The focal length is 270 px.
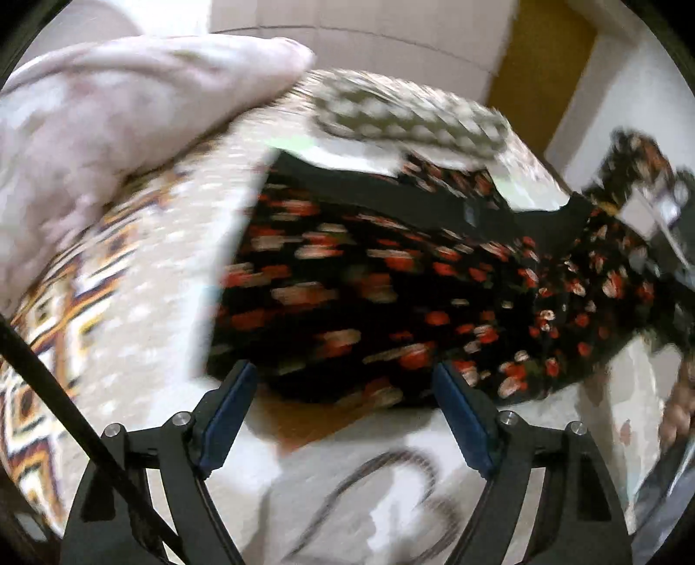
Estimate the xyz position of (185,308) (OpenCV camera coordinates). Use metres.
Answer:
(-0.142, 0.015, 0.208)

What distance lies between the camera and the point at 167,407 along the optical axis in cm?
16.0

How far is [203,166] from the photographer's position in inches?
13.28

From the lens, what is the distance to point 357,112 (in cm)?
38.1

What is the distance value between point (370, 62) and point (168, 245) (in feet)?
6.702

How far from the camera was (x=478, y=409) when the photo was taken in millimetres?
78

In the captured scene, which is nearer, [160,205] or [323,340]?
[323,340]

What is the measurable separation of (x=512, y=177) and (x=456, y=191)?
295mm

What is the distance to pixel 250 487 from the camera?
0.141 m

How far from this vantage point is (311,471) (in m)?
0.157

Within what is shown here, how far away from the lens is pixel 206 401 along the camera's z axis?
77 mm

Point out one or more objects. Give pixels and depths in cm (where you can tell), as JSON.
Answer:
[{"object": "rolled pink floral duvet", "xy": [108, 130]}, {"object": "quilt", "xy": [347, 499], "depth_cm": 14.7}, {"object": "brown door", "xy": [539, 65]}]

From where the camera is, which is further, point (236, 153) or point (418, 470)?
point (236, 153)

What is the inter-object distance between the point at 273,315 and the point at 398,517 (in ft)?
0.578

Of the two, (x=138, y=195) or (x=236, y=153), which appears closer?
(x=138, y=195)

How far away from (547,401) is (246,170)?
0.479m

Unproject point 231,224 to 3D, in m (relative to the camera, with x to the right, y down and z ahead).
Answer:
(-0.128, -0.075, 0.274)

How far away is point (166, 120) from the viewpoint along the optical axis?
0.876 ft
